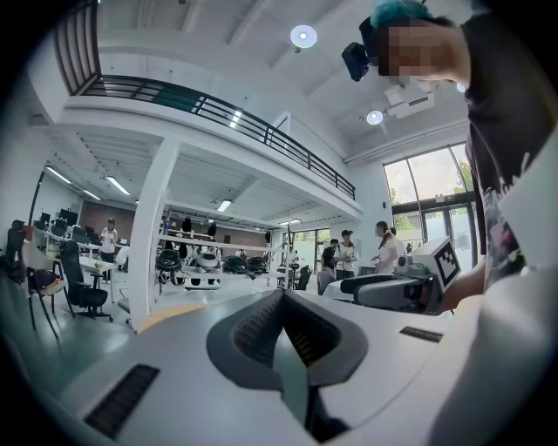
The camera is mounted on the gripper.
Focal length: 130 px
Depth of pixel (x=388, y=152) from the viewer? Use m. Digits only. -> 3.644
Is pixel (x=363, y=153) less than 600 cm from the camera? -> yes
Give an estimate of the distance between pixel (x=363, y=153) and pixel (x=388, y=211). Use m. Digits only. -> 2.213
